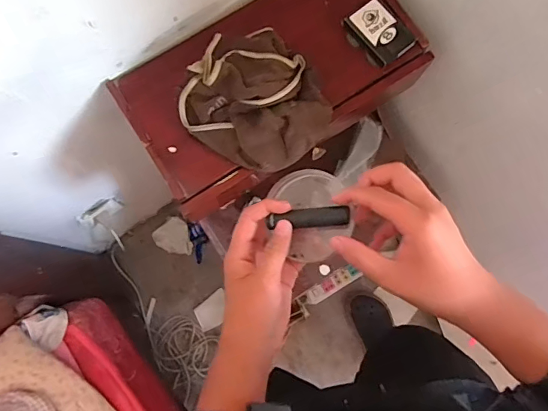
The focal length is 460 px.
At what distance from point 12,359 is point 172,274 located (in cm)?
53.1

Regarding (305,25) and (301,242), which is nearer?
(301,242)

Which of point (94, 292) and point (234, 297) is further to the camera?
point (94, 292)

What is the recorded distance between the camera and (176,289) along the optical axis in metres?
1.293

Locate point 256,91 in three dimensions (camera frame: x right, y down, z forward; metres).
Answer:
(-0.022, -0.145, 0.585)

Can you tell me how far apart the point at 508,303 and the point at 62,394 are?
0.767 m

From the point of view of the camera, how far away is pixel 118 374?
2.838 ft

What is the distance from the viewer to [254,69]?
594 millimetres

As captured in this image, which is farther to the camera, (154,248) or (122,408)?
(154,248)

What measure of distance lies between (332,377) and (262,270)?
923 mm

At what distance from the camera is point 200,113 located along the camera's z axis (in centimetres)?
61.9

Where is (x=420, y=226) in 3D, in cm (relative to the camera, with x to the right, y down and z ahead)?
(11.3, 1.7, 35.6)

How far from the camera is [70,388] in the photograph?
820 millimetres

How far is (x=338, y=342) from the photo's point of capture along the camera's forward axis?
123.3 centimetres

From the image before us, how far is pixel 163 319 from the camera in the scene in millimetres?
1275

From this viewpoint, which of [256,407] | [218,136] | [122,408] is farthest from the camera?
[122,408]

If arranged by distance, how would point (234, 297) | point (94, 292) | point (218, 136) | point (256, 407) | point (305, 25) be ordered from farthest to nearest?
point (94, 292), point (305, 25), point (218, 136), point (234, 297), point (256, 407)

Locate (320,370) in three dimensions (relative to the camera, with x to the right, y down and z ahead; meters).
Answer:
(0.125, 0.442, 1.233)

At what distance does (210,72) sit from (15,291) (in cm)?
54.2

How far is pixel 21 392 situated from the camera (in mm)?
788

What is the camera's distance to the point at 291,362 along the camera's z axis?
4.098 ft

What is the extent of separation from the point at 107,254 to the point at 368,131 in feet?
2.573

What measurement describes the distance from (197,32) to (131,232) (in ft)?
2.409
